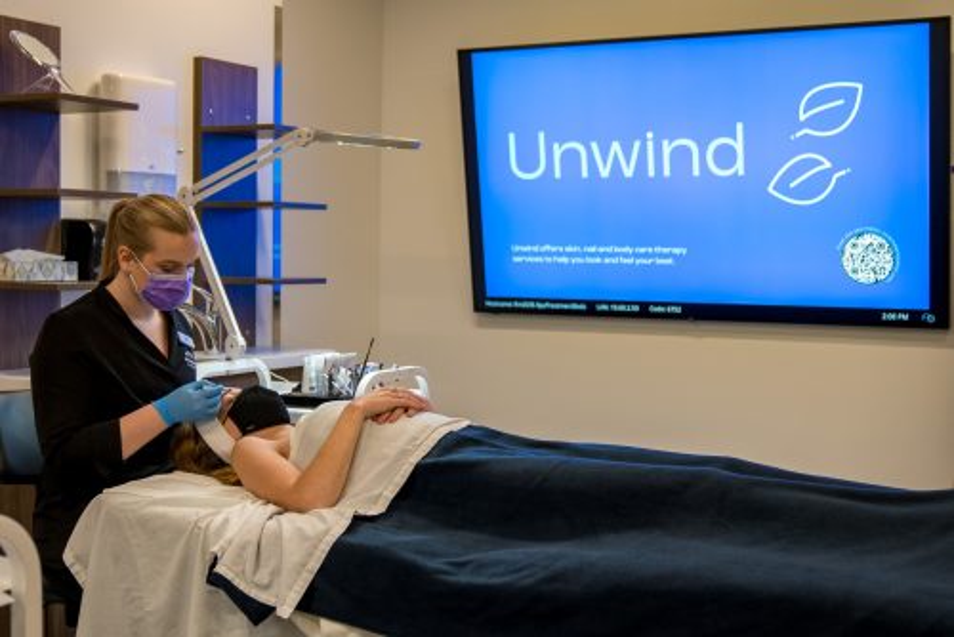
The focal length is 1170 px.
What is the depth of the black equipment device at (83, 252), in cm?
331.8
